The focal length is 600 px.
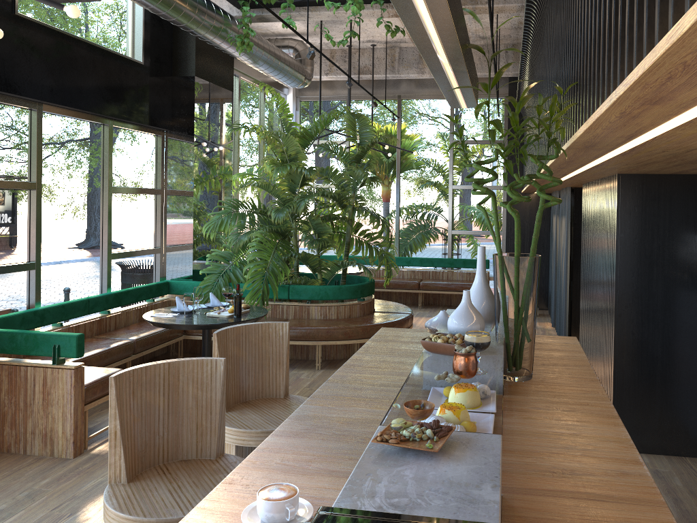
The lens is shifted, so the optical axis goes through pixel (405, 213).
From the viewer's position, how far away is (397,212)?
11054 millimetres

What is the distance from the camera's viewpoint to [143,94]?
6662 mm

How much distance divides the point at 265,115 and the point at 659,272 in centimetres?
753

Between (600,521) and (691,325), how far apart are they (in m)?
3.33

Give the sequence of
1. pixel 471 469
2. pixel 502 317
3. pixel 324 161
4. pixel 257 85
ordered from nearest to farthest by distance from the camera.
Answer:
pixel 471 469
pixel 502 317
pixel 257 85
pixel 324 161

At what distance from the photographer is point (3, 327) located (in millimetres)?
4792

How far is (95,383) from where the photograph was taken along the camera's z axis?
14.3 feet

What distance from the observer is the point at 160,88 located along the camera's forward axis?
700 cm

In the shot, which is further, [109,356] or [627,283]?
[109,356]

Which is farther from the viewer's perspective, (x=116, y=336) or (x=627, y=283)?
(x=116, y=336)

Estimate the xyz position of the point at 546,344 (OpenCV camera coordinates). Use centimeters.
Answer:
(74, 69, 319)

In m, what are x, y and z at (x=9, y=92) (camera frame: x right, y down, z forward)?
(-3.20, -0.97, 4.88)

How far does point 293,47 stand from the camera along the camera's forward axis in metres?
9.41

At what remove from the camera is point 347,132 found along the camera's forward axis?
7.43 m

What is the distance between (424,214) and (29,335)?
24.5 feet

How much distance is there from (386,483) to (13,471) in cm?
386

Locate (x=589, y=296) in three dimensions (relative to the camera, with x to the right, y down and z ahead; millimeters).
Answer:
(1734, 787, 5702)

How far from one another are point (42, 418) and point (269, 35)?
6.88 metres

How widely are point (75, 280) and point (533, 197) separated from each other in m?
7.18

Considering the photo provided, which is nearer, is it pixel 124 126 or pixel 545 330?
pixel 124 126

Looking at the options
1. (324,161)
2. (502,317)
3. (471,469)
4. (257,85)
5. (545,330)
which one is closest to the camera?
(471,469)

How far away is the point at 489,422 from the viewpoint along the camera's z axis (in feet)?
5.23

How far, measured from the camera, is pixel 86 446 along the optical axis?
430cm
